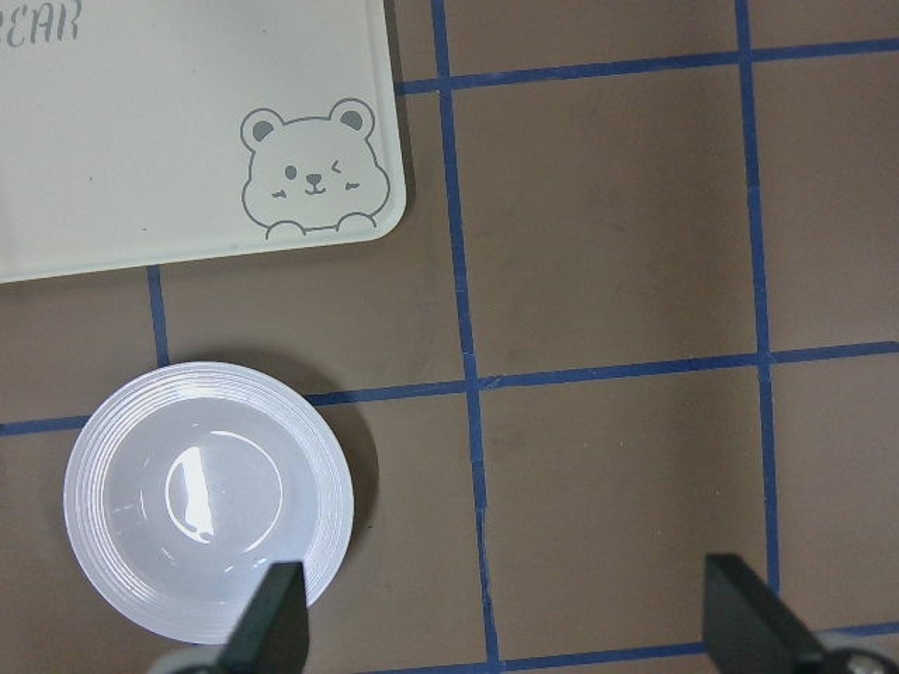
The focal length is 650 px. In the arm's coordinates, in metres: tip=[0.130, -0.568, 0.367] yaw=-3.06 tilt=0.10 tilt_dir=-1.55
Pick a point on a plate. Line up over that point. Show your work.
Plate: pixel (207, 476)
Where the gripper would land: (466, 403)
Gap right in the picture ≈ -0.211 m
Gap up in the picture ≈ -0.054 m
Picture right, in the arm's axes = (cos(yaw), sin(yaw)) = (cos(-3.06), sin(-3.06)) = (-0.997, -0.082)
Picture up, in the arm's axes = (-sin(yaw), cos(yaw)) = (0.082, -0.997)
Move = gap right × picture right + gap up × picture up = -0.211 × (-0.997, -0.082) + (-0.054) × (0.082, -0.997) = (0.206, 0.071) m
Target = tip + move = (0.130, -0.568) + (0.206, 0.071) = (0.336, -0.497) m
Length of the move = √(0.206² + 0.071²) = 0.218 m
Lined up already (within 0.02 m)? 0.218 ≥ 0.02, so no
